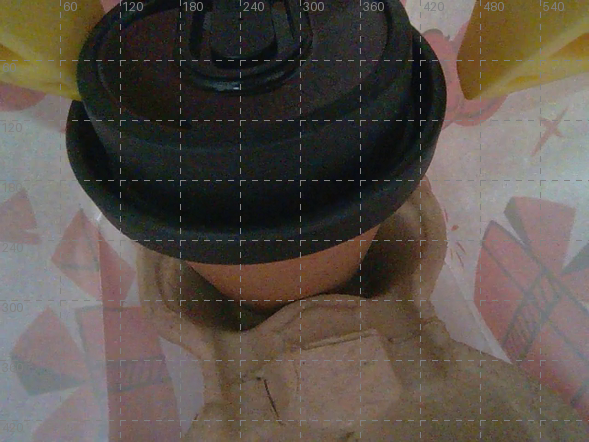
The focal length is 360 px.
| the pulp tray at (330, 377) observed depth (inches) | 3.8 |
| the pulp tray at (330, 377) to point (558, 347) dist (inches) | 4.2 |
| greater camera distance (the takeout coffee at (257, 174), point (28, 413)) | point (28, 413) |
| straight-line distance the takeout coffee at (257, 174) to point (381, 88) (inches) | 1.1 |
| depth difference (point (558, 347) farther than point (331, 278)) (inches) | 1.5 |
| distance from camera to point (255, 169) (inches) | 2.5 |
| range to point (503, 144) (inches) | 8.3 |
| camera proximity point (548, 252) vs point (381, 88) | point (381, 88) |
